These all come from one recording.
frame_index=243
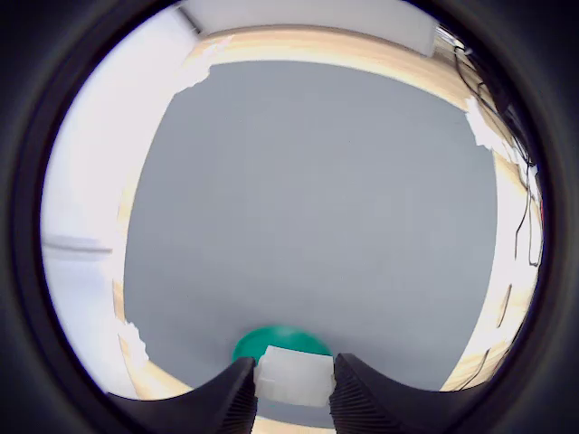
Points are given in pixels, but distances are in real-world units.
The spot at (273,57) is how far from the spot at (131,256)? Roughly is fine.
0.27 metres
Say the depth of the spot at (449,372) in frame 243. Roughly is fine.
0.15 metres
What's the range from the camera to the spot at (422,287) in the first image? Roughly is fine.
0.18 metres
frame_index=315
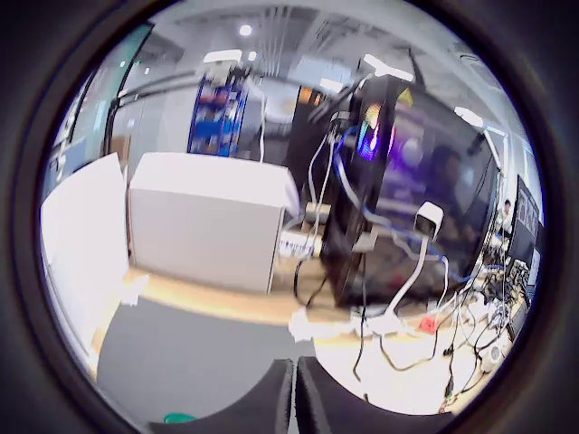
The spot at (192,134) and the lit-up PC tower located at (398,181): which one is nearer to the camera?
the lit-up PC tower located at (398,181)
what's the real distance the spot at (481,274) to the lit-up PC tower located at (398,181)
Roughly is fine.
0.78 metres
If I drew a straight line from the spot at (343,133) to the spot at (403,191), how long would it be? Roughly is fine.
0.20 metres
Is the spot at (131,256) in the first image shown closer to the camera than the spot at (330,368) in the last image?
yes
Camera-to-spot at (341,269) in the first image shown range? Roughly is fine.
0.19 metres
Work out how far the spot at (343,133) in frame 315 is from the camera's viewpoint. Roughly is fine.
0.53 metres
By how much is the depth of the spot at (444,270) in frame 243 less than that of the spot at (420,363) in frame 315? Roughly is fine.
0.17 metres
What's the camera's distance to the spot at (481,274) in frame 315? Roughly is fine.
0.75 metres
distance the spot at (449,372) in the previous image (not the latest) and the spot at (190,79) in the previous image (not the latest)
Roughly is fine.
0.47 metres
